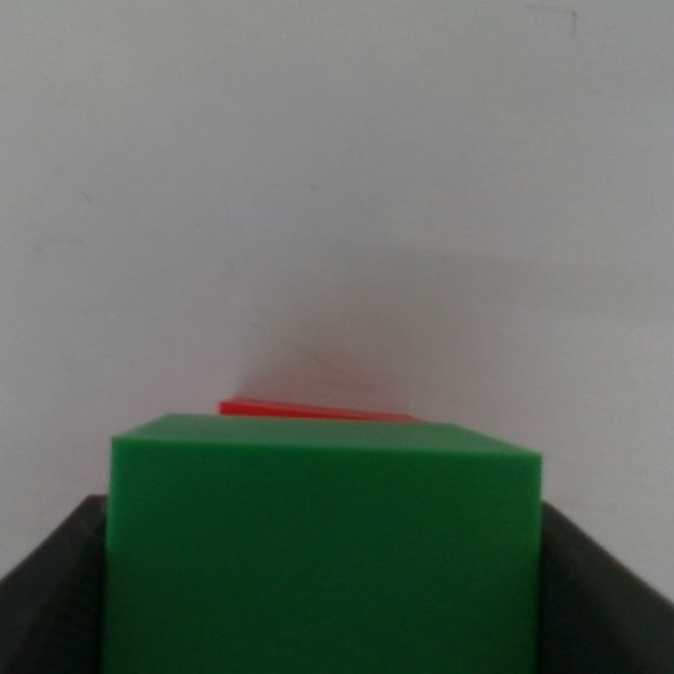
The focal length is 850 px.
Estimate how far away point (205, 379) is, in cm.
22.9
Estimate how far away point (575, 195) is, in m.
0.23
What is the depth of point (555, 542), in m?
0.10
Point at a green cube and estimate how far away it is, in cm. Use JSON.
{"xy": [326, 542], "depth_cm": 10.7}
